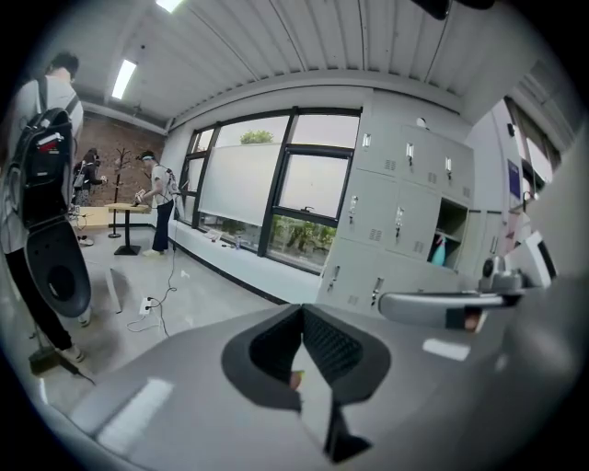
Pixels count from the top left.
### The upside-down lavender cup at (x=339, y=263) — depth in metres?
This image doesn't seem to have an upside-down lavender cup in it.

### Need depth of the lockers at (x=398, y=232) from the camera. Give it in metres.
It's about 0.71 metres away.

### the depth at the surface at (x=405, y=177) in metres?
0.67 metres from the camera.

